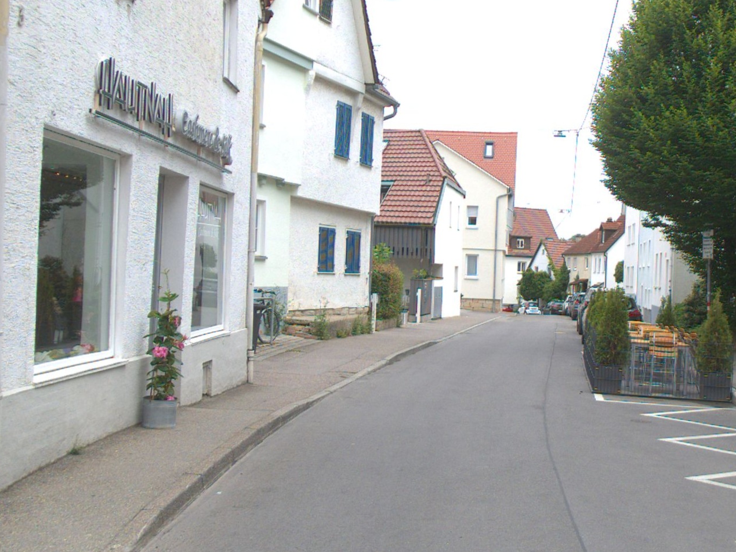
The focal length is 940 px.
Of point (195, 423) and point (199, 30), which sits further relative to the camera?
point (199, 30)

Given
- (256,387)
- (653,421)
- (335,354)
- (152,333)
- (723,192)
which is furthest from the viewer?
(723,192)

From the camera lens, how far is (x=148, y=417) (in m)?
8.49

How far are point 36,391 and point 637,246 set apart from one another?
56.4m

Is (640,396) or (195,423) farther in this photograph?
(640,396)

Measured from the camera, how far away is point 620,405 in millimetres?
12292

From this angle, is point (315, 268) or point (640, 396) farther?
point (315, 268)

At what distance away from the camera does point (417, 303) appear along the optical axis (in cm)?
3673

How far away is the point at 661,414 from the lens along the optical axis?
37.8 feet

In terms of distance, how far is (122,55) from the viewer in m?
7.83

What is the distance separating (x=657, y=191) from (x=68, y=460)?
55.6ft

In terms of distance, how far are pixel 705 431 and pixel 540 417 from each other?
72.9 inches

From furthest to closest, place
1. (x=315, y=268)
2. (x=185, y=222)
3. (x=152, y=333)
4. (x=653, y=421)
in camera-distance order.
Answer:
(x=315, y=268)
(x=653, y=421)
(x=185, y=222)
(x=152, y=333)

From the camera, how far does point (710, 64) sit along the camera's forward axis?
66.7ft

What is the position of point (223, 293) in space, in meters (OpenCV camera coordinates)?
(-1.82, 0.21, 12.03)

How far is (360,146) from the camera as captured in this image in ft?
80.9

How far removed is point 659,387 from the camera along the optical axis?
15.1 m

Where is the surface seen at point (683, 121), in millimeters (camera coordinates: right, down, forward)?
(7174, -3356, 20854)

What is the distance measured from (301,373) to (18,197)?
929 centimetres

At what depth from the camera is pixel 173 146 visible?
8.96 meters

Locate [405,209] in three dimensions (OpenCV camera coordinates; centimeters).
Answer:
(158, -271, 3983)

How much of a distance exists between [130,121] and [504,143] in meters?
59.0

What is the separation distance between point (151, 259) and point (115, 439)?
167 cm
